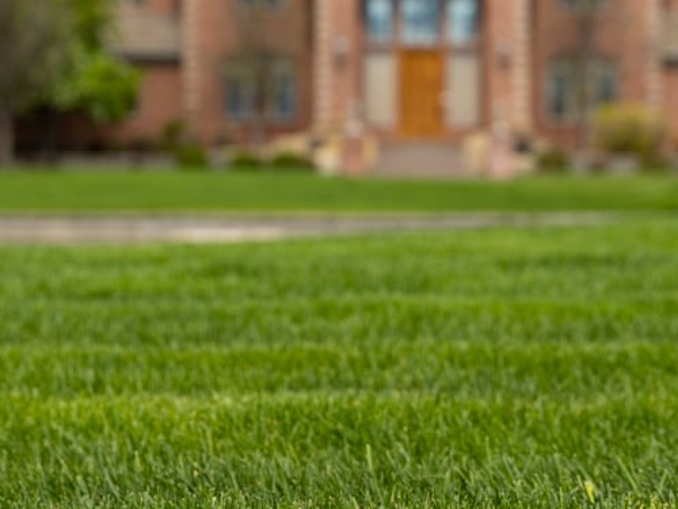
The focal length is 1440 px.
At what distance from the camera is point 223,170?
35157mm

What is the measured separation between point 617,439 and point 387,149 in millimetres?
34744

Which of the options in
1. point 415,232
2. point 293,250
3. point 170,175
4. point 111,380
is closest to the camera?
point 111,380

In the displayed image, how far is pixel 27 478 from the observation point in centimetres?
369

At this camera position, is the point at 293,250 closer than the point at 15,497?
No

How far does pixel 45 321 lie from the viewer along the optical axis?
6.27 m

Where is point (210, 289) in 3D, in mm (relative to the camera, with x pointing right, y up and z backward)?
(-647, -177, -7287)

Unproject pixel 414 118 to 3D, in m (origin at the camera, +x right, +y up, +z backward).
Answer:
(2.12, 3.82, -40.39)

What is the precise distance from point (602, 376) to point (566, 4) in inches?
1427

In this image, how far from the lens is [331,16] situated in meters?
39.5

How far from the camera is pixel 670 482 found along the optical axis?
3570 millimetres

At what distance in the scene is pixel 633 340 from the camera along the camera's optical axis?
222 inches

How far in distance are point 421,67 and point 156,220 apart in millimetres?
22868

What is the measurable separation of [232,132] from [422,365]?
121 feet

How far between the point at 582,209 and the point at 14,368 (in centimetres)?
1704

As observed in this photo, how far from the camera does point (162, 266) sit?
8.24 meters

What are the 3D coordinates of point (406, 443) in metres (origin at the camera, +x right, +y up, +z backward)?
(0.18, -0.52, -3.95)

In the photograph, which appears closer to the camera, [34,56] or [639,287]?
[639,287]

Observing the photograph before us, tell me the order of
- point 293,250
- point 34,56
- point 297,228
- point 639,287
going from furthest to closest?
point 34,56
point 297,228
point 293,250
point 639,287

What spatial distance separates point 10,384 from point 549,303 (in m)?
2.61

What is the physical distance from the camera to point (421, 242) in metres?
10.2

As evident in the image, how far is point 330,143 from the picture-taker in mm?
37723
